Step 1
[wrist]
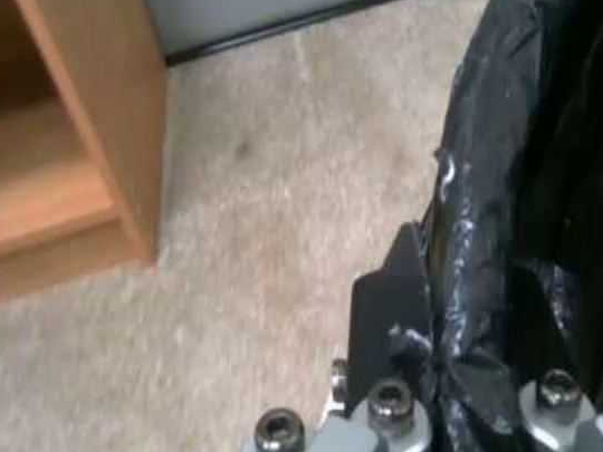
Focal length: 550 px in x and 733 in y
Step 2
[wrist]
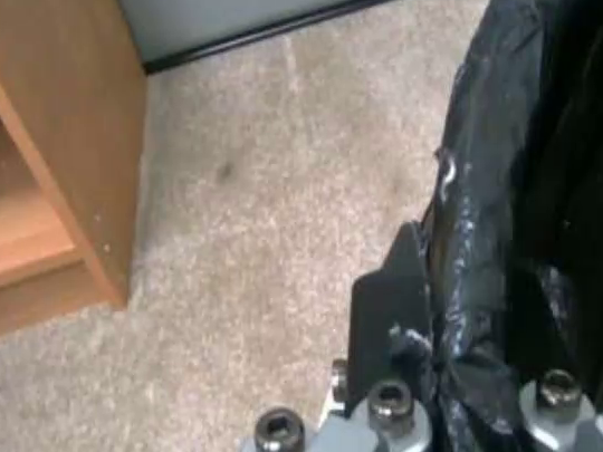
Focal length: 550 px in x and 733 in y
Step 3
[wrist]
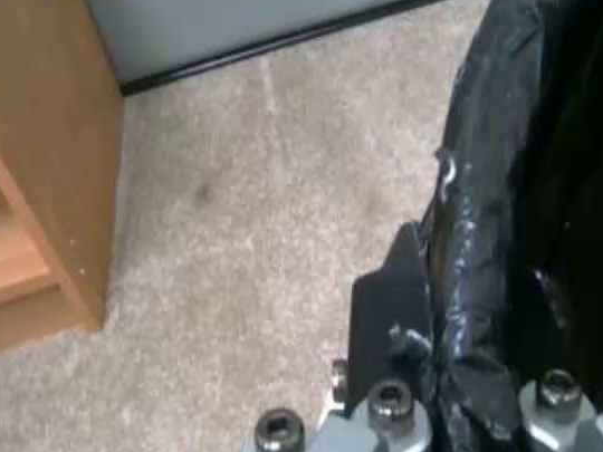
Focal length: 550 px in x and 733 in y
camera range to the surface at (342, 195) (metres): 0.560
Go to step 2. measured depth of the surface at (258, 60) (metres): 0.711
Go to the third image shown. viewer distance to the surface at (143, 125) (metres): 0.706
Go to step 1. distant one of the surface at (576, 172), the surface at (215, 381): surface at (215, 381)
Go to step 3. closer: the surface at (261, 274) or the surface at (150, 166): surface at (261, 274)
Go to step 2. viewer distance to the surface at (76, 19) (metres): 0.550
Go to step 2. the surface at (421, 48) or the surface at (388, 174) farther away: surface at (421, 48)
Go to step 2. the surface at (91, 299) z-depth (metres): 0.528
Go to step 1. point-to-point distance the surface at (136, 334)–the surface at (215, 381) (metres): 0.101
